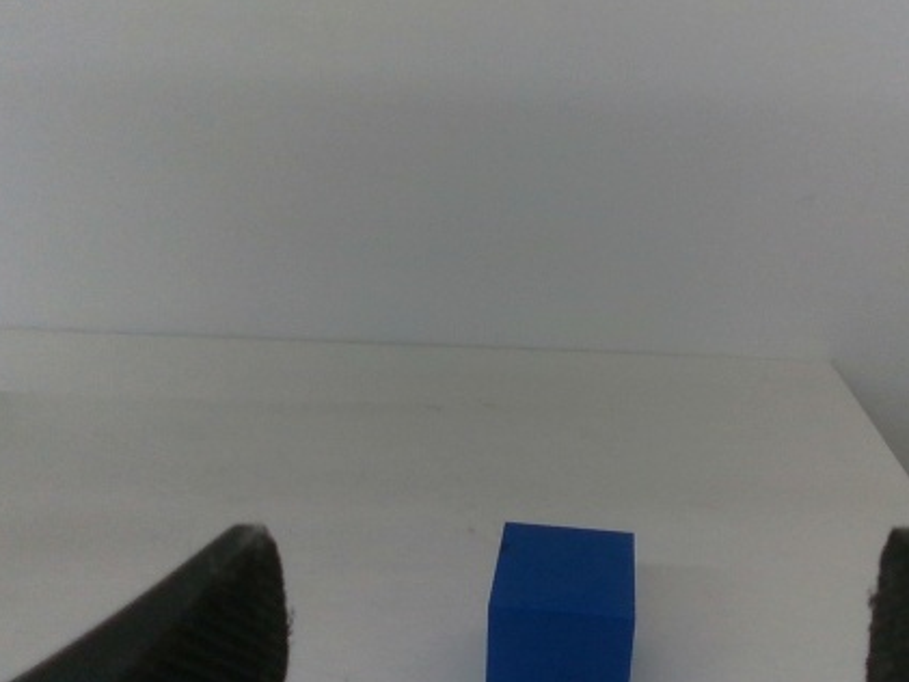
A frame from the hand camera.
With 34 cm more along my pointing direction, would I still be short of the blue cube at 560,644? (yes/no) No
